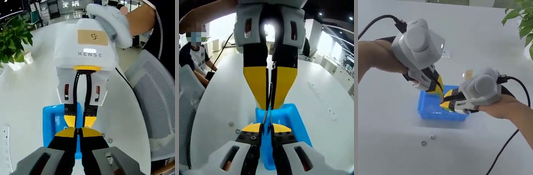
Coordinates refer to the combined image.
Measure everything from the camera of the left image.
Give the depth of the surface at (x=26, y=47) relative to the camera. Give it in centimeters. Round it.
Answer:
62 cm
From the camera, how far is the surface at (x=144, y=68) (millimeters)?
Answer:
309 mm
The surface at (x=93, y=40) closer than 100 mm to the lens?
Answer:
yes
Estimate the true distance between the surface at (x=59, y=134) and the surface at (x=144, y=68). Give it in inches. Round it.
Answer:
15 in
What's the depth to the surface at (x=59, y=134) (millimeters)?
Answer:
80 mm
